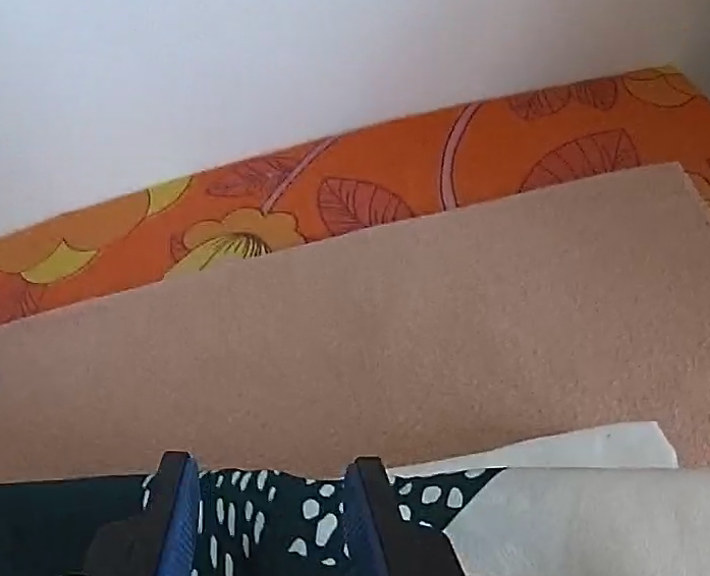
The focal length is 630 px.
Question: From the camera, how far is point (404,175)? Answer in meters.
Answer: Around 0.315 m.

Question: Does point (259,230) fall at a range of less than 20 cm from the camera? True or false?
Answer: False.

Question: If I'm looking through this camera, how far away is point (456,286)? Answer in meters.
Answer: Around 0.267 m.

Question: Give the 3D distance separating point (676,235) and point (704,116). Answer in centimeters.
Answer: Around 10.1 cm.

